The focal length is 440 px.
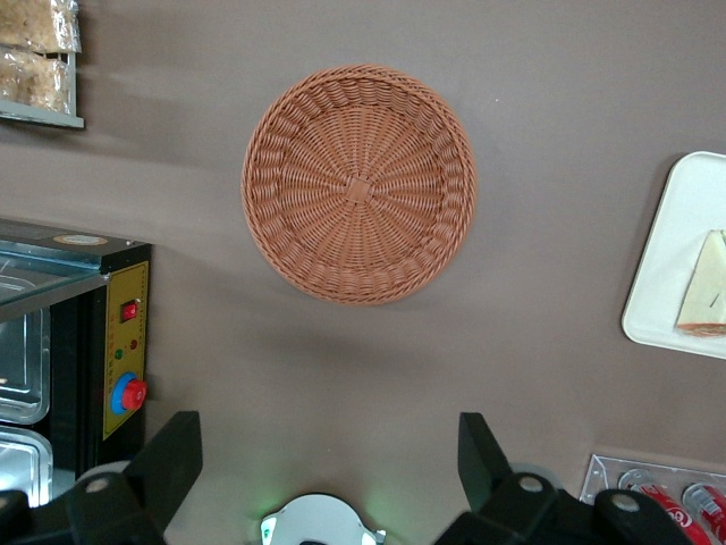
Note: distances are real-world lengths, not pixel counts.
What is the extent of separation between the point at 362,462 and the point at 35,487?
45.0 centimetres

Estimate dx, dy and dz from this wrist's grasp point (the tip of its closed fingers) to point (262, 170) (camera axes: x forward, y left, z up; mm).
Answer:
(400, 121, 190)

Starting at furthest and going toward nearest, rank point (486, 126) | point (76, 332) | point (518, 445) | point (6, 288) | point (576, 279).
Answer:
point (518, 445), point (576, 279), point (486, 126), point (76, 332), point (6, 288)

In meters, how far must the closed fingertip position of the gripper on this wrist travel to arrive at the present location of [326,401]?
0.528

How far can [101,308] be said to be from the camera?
52.8 centimetres

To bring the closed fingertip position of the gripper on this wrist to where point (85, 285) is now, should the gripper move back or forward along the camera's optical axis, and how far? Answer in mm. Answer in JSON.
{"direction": "forward", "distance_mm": 326}

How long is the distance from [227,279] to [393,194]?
0.268 m

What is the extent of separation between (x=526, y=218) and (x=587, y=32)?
238mm

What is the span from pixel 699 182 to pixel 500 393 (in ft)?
1.272

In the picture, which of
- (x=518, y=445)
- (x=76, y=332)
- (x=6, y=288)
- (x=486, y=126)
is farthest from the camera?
(x=518, y=445)

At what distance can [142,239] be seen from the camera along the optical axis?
63.0 cm

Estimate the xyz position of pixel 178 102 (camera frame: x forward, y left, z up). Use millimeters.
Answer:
(587, 252, 236)

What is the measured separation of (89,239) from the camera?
592 mm

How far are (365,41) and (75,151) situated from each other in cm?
42.6

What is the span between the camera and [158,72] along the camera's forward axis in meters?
0.580

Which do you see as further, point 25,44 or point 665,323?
point 665,323

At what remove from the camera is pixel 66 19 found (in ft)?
1.753

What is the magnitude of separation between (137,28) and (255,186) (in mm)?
262

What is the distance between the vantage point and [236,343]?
2.159 feet

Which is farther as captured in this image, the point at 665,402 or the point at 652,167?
the point at 665,402

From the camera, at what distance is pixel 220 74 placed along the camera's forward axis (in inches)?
22.72

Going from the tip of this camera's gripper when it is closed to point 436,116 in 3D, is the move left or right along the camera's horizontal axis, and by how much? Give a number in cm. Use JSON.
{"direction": "right", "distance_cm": 9.6}

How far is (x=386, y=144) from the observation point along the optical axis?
0.570 metres

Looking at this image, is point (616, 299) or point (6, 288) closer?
point (6, 288)

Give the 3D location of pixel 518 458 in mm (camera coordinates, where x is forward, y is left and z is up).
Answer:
(675, -236, -277)

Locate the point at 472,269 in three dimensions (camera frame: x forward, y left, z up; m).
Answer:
(0.615, -0.149, 0.012)

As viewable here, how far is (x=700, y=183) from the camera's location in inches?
22.53
